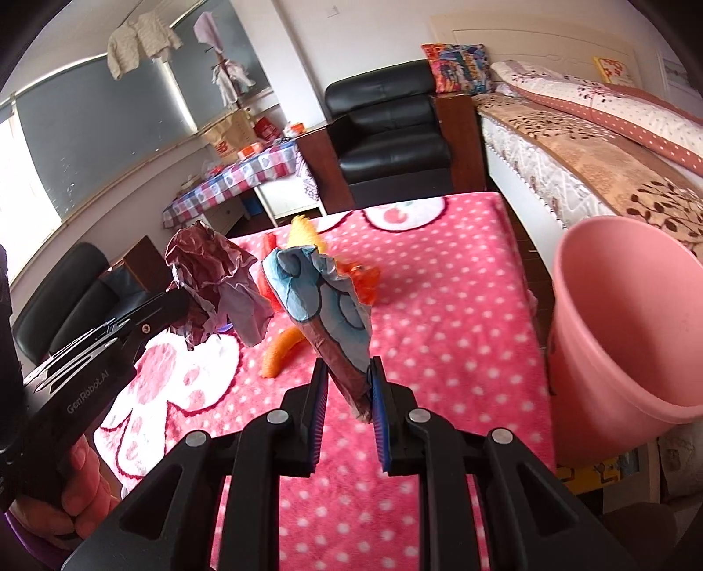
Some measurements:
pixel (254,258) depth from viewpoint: 16.0 cm
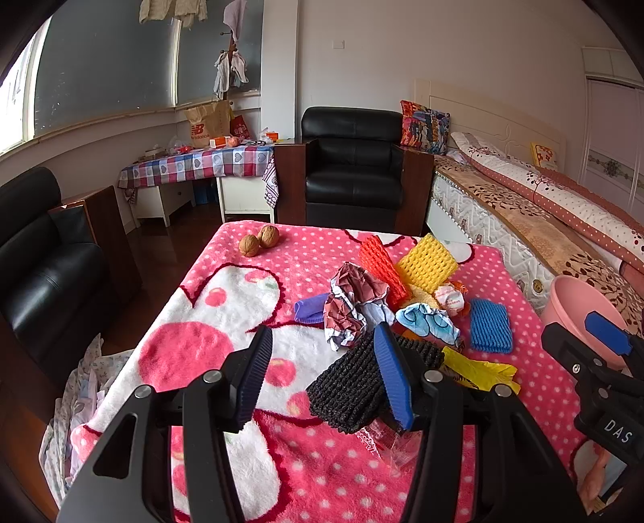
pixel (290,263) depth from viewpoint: 36.6 cm
